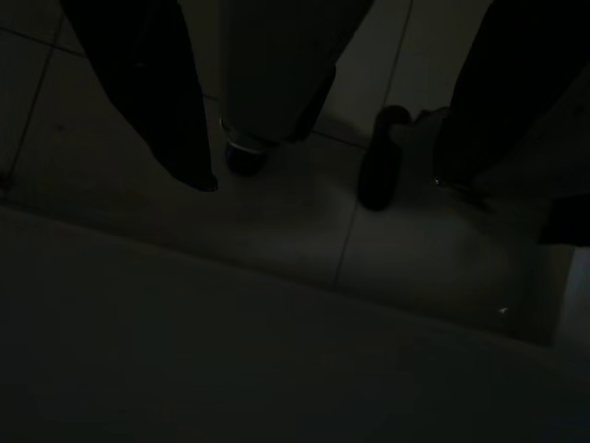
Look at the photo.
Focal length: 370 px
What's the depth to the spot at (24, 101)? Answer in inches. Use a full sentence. From the lens, the spot at (24, 101) is about 23.0 inches away.
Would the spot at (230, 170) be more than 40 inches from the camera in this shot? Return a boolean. false
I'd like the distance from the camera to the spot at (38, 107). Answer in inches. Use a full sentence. The z-distance from the camera to the spot at (38, 107) is 23.2 inches.
